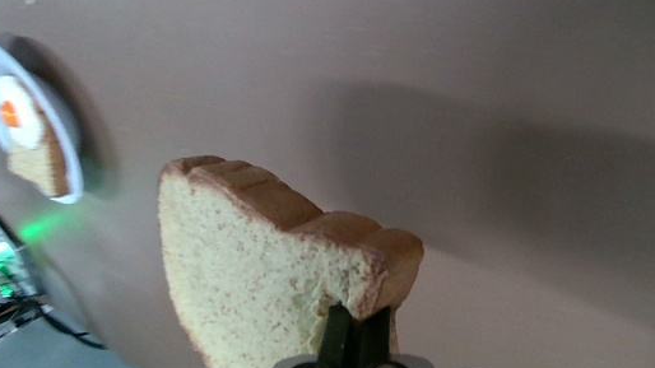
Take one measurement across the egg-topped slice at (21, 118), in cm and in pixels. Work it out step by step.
Physical size ≈ 8.8 cm
Opposite edges: (1, 77), (36, 146)
Size in the image = √((36 - 1)² + (146 - 77)²) = 77 px
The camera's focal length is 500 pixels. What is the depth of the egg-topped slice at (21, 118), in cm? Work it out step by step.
Depth = focal length · physical size / size in the image = 500 · 8.8 / 77 = 57.1 cm
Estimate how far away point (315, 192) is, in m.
0.394
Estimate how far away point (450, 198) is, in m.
0.320
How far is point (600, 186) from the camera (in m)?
0.260
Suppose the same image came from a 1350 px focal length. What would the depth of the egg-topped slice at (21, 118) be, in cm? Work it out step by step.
Depth = focal length · physical size / size in the image = 1350 · 8.8 / 77 = 154.3 cm
